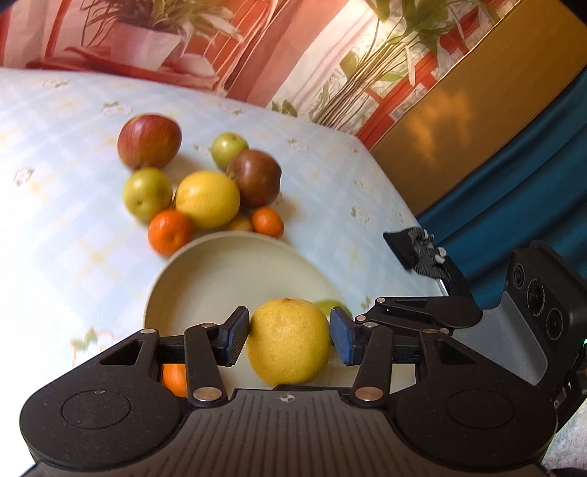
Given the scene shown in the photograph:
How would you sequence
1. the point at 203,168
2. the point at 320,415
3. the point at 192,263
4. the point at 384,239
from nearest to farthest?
the point at 320,415 → the point at 192,263 → the point at 203,168 → the point at 384,239

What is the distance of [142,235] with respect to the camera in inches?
8.78

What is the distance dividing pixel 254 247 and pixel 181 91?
32.2cm

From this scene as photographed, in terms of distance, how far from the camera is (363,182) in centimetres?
52.6

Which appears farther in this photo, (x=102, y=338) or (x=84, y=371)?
(x=102, y=338)

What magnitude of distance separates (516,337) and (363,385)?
0.511ft

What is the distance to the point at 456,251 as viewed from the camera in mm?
743

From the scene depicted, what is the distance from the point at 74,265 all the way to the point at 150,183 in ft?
0.310

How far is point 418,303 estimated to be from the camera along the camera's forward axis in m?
0.200

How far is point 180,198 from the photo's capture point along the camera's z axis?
22.4 cm

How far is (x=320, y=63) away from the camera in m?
0.521

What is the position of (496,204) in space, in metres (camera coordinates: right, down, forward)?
(0.632, -0.132, 0.643)

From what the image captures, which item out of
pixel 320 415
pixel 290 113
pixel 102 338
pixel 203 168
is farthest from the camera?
pixel 290 113

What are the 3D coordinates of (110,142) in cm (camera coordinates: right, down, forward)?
(-20.2, -12.1, 24.9)

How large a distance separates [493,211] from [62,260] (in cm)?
94.0

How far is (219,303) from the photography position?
22.7 centimetres

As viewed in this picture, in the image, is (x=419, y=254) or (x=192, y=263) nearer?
(x=192, y=263)

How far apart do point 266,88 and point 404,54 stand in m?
0.365

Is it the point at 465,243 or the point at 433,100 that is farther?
the point at 465,243

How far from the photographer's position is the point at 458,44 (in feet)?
1.570

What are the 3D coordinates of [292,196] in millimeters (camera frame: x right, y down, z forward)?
(8, -72, 374)

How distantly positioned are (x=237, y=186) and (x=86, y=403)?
0.247 meters

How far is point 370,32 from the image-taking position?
45.8 centimetres
